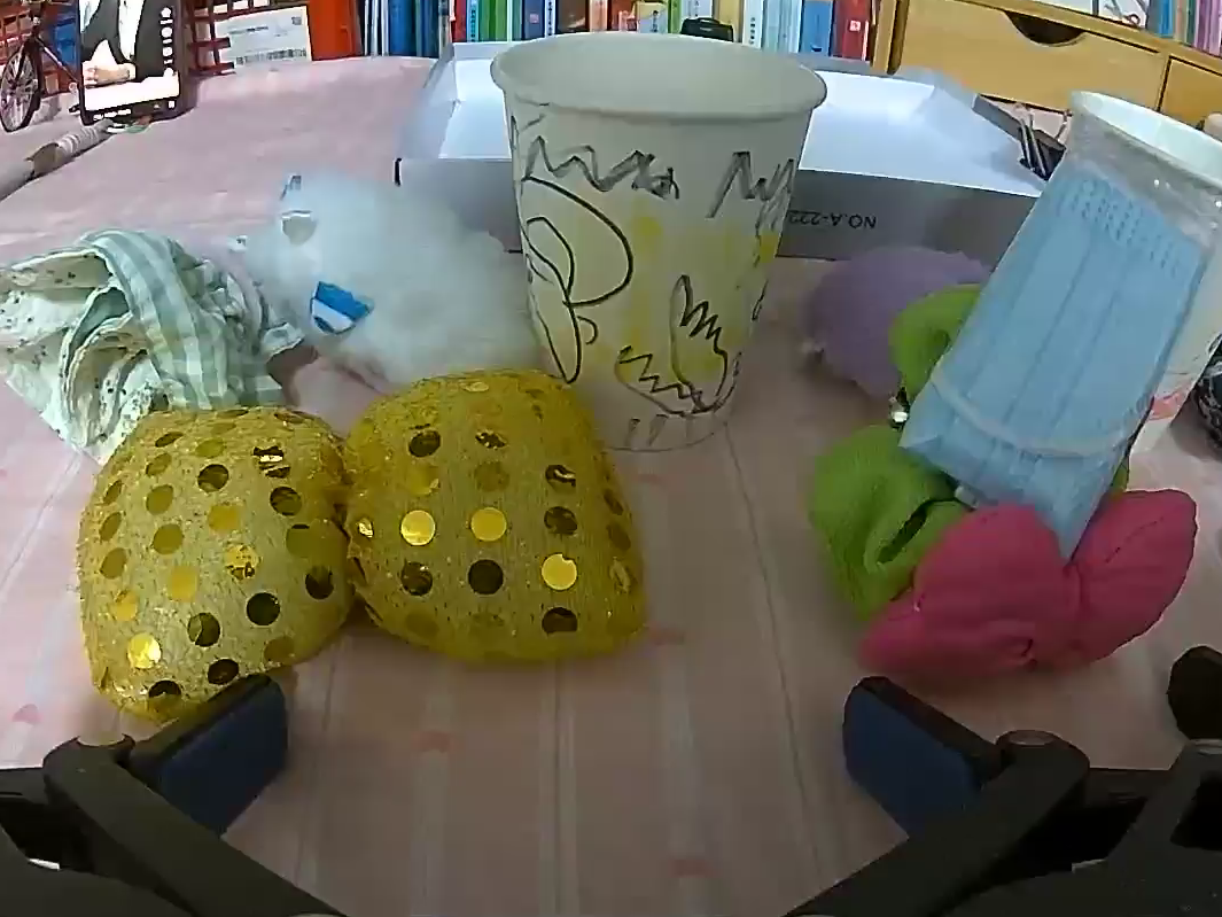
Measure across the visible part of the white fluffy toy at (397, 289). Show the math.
Physical size ≈ 4.6 cm
Opposite edges: (343, 366), (454, 211)
Size in pixels = √((454 - 343)² + (366 - 211)²) = 191 px
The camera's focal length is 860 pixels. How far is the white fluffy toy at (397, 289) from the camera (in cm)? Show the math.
Depth = focal length × physical size / size in pixels = 860 × 4.6 / 191 = 20.7 cm
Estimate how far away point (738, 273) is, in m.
0.183
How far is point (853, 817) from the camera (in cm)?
13.6
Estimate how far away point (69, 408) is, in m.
0.173
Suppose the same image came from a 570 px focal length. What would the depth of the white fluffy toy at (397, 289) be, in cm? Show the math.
Depth = focal length × physical size / size in pixels = 570 × 4.6 / 191 = 13.7 cm
